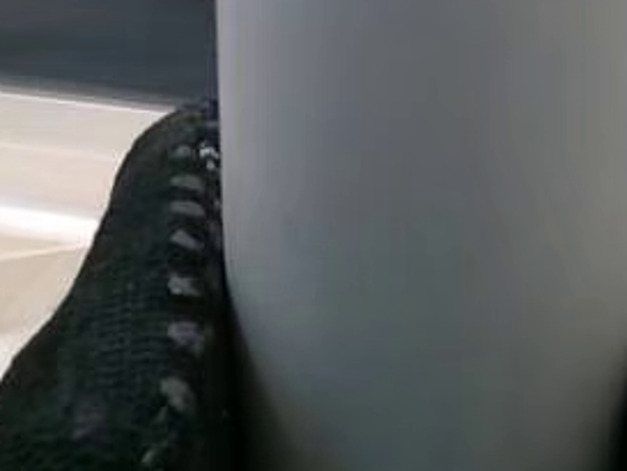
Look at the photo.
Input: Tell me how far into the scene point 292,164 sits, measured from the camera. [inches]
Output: 2.3 inches, roughly.
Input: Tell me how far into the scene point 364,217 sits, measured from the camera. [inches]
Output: 2.2 inches, roughly.
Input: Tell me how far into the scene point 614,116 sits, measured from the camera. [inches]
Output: 2.2 inches, roughly.
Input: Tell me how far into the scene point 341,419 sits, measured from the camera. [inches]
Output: 2.5 inches, roughly.
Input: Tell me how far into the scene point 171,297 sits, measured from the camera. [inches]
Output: 2.5 inches, roughly.
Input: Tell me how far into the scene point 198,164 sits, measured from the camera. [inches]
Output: 3.0 inches, roughly.
